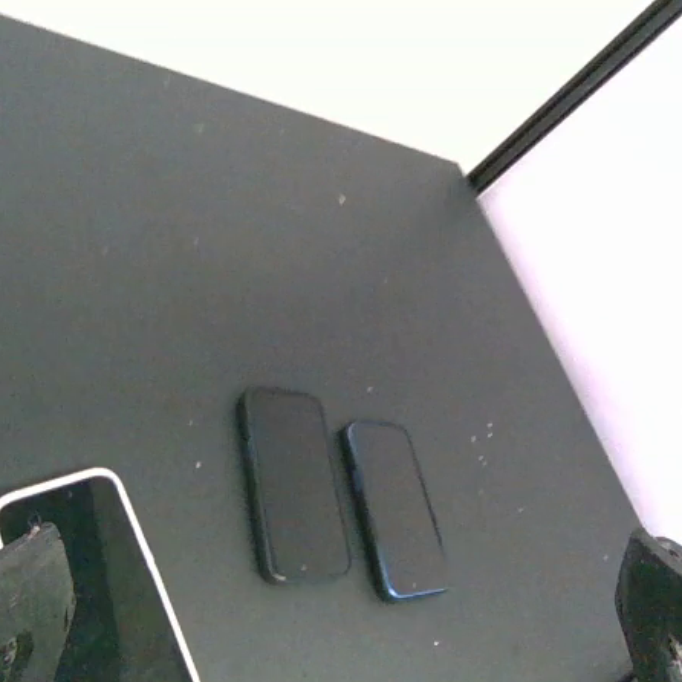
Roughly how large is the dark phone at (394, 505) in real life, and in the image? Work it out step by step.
Actual size ~ 14.7 cm
Opposite edges: (374, 422), (416, 596)
Size in the image = sqrt((416 - 374)**2 + (596 - 422)**2) = 179 px
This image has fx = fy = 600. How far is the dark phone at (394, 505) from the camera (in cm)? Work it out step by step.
Depth = focal length * actual size / size in the image = 600 * 14.7 / 179 = 49.3 cm
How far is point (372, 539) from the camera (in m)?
0.470
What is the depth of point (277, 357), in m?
0.519
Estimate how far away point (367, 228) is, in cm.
69.9
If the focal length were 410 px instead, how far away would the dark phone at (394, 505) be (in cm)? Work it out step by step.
Depth = focal length * actual size / size in the image = 410 * 14.7 / 179 = 33.7 cm
